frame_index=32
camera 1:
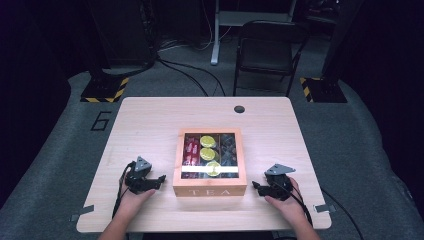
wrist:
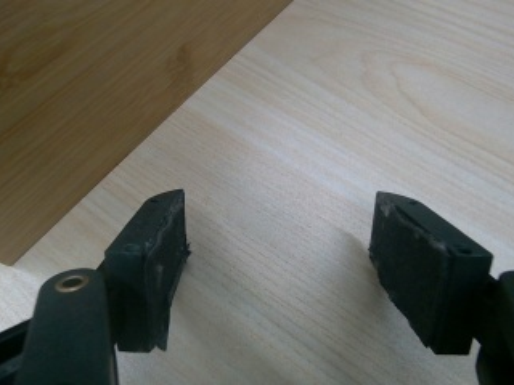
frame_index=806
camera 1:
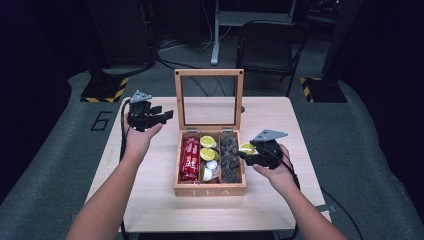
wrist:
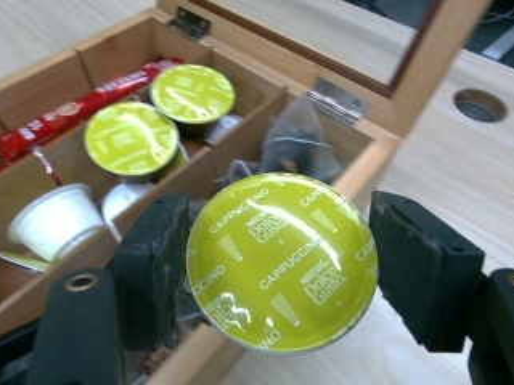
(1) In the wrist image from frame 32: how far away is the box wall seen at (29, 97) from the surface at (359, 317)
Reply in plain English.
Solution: The segment joining the surface at (359, 317) and the box wall seen at (29, 97) has a length of 10.4 cm.
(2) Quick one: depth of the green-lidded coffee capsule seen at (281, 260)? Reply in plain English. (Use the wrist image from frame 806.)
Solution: From where the picture was taken, the green-lidded coffee capsule seen at (281, 260) is about 8.6 cm away.
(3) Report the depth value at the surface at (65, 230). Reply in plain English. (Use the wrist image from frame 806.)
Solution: The distance between the lens and the surface at (65, 230) is 19.4 cm.
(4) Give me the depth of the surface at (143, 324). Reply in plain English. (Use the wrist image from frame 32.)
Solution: The picture puts the surface at (143, 324) at a depth of 6.5 cm.
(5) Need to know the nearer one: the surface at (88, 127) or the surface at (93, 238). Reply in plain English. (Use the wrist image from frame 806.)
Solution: In the comparison between the surface at (88, 127) and the surface at (93, 238), the closer to the camera is the surface at (93, 238).
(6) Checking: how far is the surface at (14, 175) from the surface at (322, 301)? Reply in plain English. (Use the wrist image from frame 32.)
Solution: As the crow flies, the surface at (14, 175) to the surface at (322, 301) is 9.1 cm.
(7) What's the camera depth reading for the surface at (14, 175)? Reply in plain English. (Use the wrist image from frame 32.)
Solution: Relative to the camera, the surface at (14, 175) sits at a depth of 8.9 cm.
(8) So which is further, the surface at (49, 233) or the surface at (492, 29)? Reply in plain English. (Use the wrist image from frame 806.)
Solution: Of the surface at (49, 233) and the surface at (492, 29), the more distant from the viewpoint is the surface at (492, 29).
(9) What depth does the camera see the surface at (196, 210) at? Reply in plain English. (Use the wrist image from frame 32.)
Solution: From the lens, the surface at (196, 210) is about 11.5 cm away.
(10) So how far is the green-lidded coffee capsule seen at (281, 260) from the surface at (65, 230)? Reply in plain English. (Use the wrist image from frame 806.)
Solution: The Euclidean distance from the green-lidded coffee capsule seen at (281, 260) to the surface at (65, 230) measures 15.7 cm.
